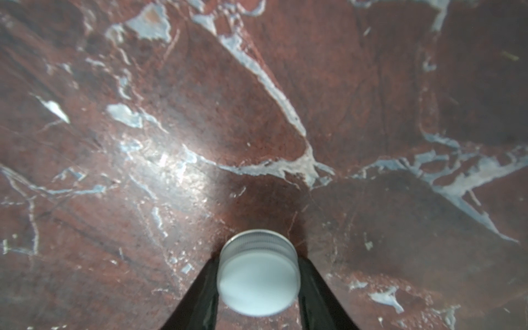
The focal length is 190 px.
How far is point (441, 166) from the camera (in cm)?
7.8
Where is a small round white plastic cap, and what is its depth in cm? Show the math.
Location: (259, 274)
Opposite edges: (218, 273), (299, 273)
Size in pixels = 299 - 218 = 81 px
Actual size ~ 3.7 cm
Distance = focal length * actual size / size in pixels = 190 * 3.7 / 81 = 8.7 cm
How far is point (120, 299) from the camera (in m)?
0.105
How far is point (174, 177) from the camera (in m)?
0.080
